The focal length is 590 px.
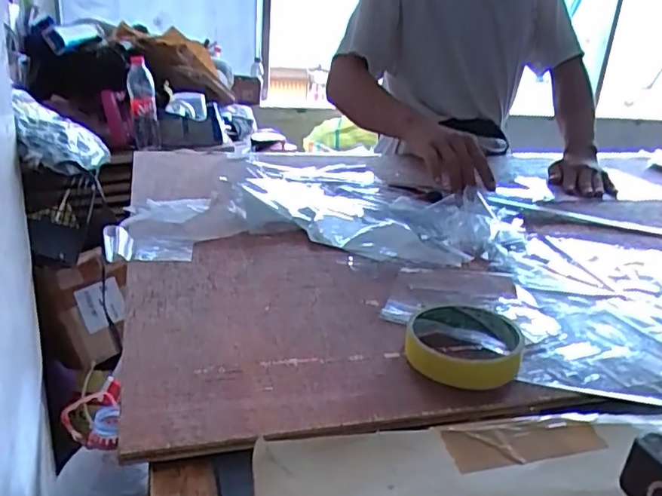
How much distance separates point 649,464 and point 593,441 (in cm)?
9.1

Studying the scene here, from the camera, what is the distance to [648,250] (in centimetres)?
67.9

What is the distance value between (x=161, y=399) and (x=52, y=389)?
1.01 metres

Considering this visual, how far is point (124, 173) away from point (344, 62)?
628 mm

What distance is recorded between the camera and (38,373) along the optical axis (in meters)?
1.19

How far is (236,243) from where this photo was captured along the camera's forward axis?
615 mm

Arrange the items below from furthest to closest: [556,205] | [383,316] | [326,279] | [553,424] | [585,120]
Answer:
1. [585,120]
2. [556,205]
3. [326,279]
4. [383,316]
5. [553,424]

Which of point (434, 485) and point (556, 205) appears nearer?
point (434, 485)

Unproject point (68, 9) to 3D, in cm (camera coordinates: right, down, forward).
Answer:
(-93.4, -85.0, 209.6)

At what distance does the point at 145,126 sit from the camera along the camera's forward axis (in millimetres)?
1436

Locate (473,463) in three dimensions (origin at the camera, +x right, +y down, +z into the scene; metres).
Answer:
(0.080, 0.122, 0.333)

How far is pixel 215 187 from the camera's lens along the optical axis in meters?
0.78

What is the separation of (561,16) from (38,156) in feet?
3.23

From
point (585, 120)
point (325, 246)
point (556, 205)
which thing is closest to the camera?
point (325, 246)

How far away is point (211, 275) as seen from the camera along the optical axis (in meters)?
0.54

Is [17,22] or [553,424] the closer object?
[553,424]

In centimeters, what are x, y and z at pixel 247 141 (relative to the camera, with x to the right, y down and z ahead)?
(-22.9, -29.3, 161.4)

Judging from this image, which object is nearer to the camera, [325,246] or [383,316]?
[383,316]

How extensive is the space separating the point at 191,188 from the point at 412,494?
56.2 centimetres

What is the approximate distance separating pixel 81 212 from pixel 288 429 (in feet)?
3.80

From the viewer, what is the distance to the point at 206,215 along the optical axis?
662 millimetres

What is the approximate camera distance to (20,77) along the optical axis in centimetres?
119.5

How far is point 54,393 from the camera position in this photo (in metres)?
1.23
